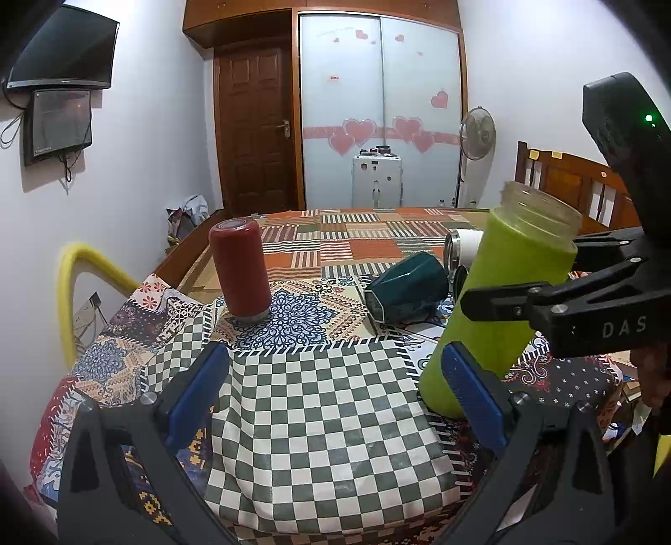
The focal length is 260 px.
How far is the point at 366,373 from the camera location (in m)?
0.237

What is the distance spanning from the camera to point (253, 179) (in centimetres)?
260.9

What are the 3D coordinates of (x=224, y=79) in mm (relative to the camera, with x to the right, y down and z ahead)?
(-1201, -2061, 2020)

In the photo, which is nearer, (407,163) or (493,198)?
(493,198)

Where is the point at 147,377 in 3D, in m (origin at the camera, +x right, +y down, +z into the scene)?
(-0.256, 0.146, 0.258)

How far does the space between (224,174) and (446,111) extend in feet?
7.794

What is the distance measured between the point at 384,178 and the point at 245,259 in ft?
5.588

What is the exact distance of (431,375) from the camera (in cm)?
18.0

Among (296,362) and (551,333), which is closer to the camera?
(551,333)

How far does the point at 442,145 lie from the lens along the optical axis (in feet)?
6.647

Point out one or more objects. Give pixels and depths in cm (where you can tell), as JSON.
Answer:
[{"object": "dark green cup", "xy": [405, 289], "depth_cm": 27.6}, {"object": "yellow bar", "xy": [66, 295]}, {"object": "red cup", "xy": [241, 273], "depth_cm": 27.3}, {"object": "patterned cloth", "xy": [327, 415], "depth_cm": 19.6}]

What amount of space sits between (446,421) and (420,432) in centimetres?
2.6

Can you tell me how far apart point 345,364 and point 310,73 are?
7.374 ft

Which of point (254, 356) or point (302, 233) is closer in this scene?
point (254, 356)

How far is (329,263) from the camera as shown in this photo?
85.5cm

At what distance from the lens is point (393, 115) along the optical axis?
188.9cm

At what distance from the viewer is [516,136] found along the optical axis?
133.8 centimetres

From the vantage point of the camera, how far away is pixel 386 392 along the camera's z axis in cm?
21.5
